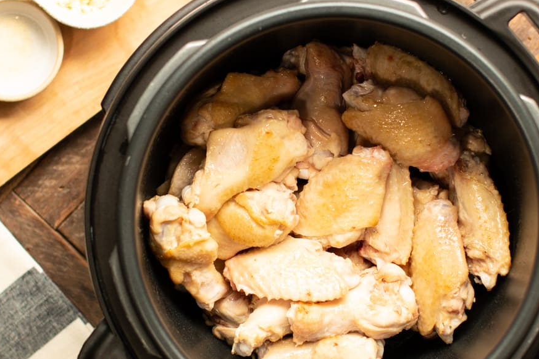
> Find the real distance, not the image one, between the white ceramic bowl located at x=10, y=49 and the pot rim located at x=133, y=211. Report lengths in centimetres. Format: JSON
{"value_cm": 20.0}
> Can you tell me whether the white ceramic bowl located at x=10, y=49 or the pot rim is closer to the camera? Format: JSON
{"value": "pot rim"}
